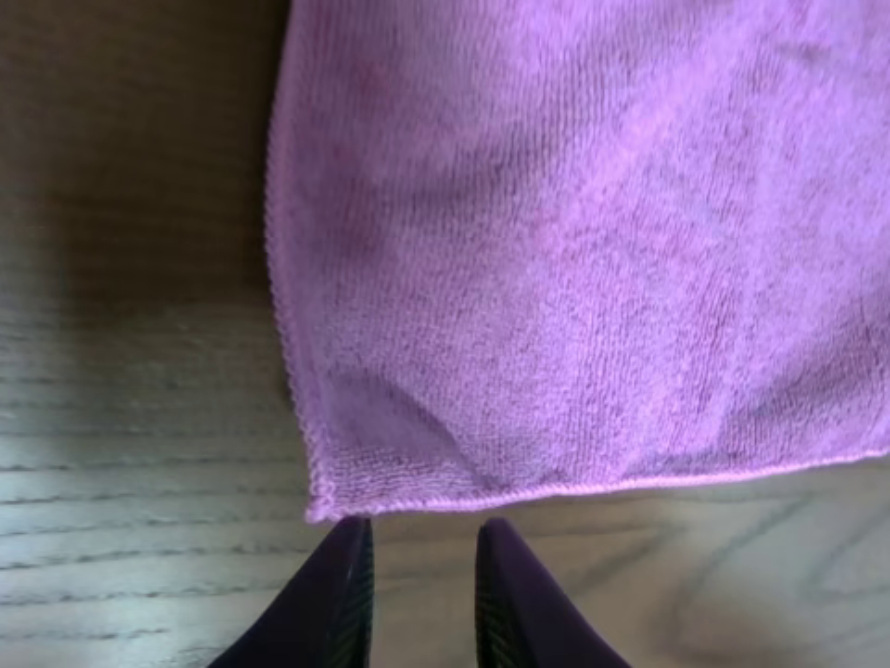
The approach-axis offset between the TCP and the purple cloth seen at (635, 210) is 4.3 inches.
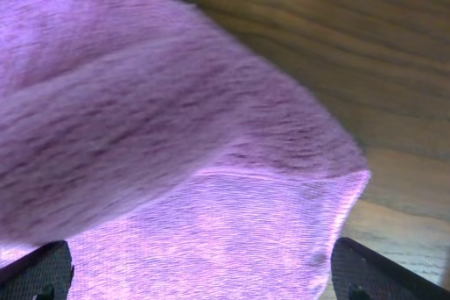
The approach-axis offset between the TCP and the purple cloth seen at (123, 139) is 1.4 inches.
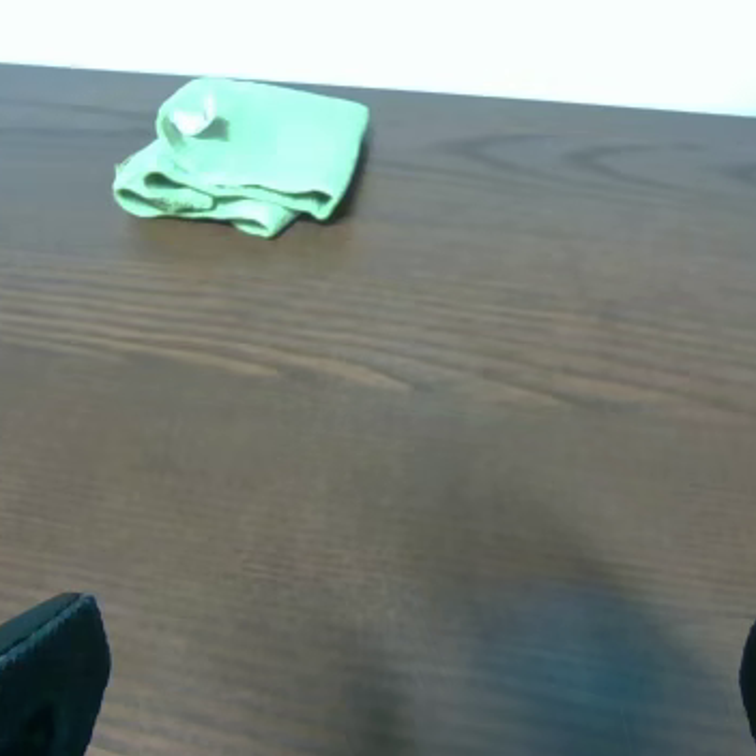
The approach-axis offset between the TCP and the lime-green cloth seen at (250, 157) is 14.7 inches.
